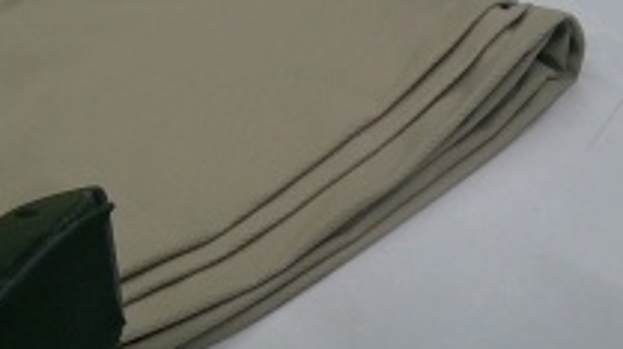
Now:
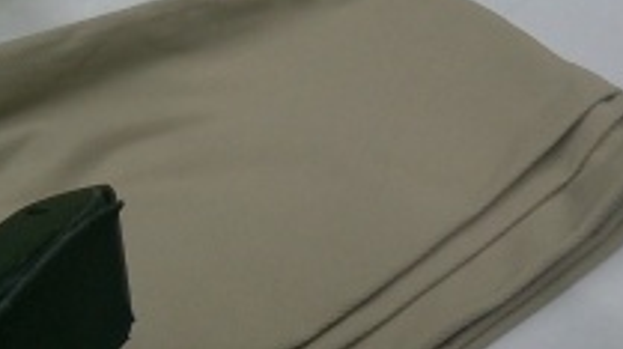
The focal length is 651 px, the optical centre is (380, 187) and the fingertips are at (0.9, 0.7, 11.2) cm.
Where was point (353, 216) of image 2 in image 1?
[264, 123]
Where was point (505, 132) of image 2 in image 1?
[404, 40]
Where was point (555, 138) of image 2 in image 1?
[452, 43]
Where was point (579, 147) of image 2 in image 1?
[472, 48]
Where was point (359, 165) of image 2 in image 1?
[270, 79]
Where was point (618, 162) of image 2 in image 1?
[503, 60]
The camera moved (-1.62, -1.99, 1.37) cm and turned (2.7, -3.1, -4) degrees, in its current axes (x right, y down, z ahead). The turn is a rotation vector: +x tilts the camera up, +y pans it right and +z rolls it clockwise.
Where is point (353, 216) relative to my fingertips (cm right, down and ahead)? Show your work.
In image 1: (264, 123)
Lens distortion: small
Without the rotation = (264, 123) rotated by (-2.7, 3.1, 4) degrees = (304, 148)
Disparity in y = 148 - 216 = -68 px
Pixels from centre = 148 - 187 = -39 px
Depth = (focal length × move down - pixels from centre × move ahead) / disparity = (651 × (-1.99) - (-39) × 1.37) / (-68) = (-1295.49 - (-53.43)) / (-68) = -1242.06 / (-68) = 18.3 cm
Right of the camera = (x - centre x) × depth / focal length = (353 - 380) × 18.3 / 651 = -0.8 cm
Down from the camera = (y - centre y) × depth / focal length = (216 - 187) × 18.3 / 651 = 0.8 cm
From the fingertips = (right, down, depth) - fingertips = (-0.8, 0.8, 18.3) - (0.9, 0.7, 11.2) = (-1.7, 0.1, 7.1) cm
Is that point where the fingertips would close? no
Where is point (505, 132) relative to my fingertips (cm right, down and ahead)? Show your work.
In image 1: (404, 40)
Lens distortion: small
Without the rotation = (404, 40) rotated by (-2.7, 3.1, 4) degrees = (448, 75)
Disparity in x = 448 - 505 = -57 px
Pixels from centre = 448 - 380 = 68 px
Depth = (focal length × move right - pixels from centre × move ahead) / disparity = (651 × (-1.62) - 68 × 1.37) / (-57) = (-1054.62 - 93.16) / (-57) = -1147.78 / (-57) = 20.1 cm
Right of the camera = (x - centre x) × depth / focal length = (505 - 380) × 20.1 / 651 = 3.9 cm
Down from the camera = (y - centre y) × depth / focal length = (132 - 187) × 20.1 / 651 = -1.7 cm
From the fingertips = (right, down, depth) - fingertips = (3.9, -1.7, 20.1) - (0.9, 0.7, 11.2) = (3.0, -2.4, 8.9) cm
Is that point where the fingertips would close? no
